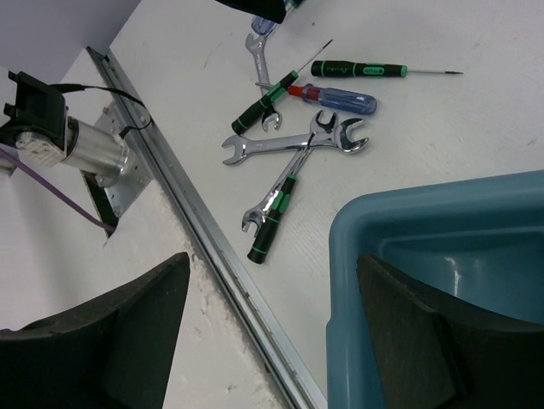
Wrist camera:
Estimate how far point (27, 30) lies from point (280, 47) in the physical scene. 50.0 cm
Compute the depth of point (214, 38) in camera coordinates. 48.0 cm
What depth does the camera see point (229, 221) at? 39.2 cm
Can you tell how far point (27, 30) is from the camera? 60.4 cm
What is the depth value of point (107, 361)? 7.7 cm
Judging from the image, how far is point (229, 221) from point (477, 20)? 31.1 cm
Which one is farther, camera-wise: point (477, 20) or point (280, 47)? point (280, 47)
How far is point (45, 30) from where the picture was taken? 61.6 cm
